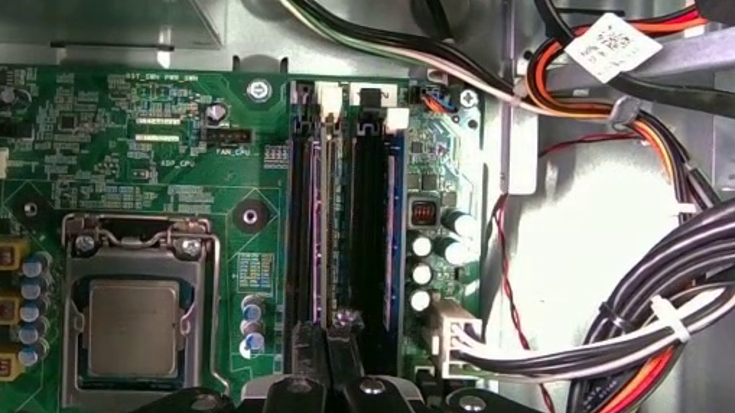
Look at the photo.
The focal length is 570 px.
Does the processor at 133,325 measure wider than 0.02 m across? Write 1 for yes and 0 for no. 1
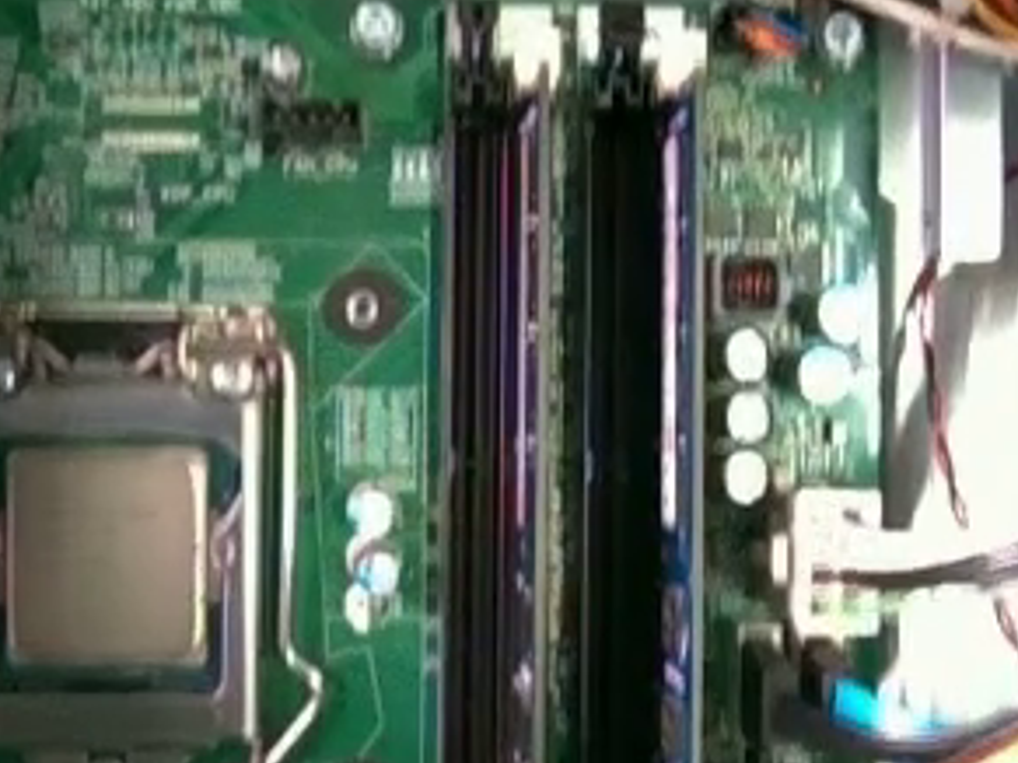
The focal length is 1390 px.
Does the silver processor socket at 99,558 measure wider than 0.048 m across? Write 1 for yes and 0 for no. 0
